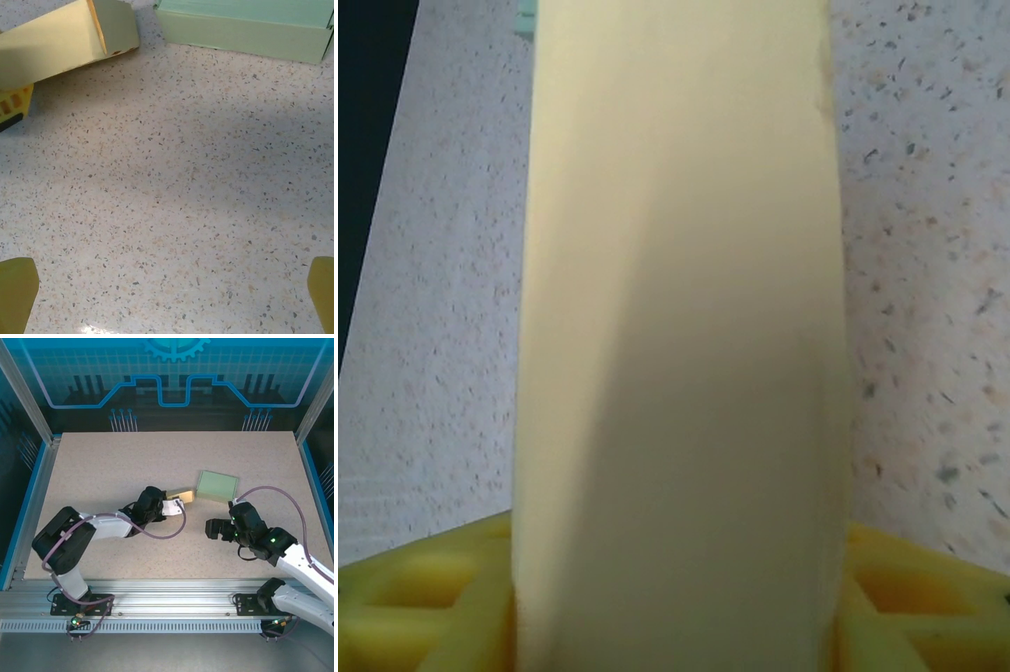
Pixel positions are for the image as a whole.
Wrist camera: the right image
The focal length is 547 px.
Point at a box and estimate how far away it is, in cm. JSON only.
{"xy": [677, 322], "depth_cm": 6.3}
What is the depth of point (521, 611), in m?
0.061
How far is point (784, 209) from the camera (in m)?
0.063
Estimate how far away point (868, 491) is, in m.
0.136
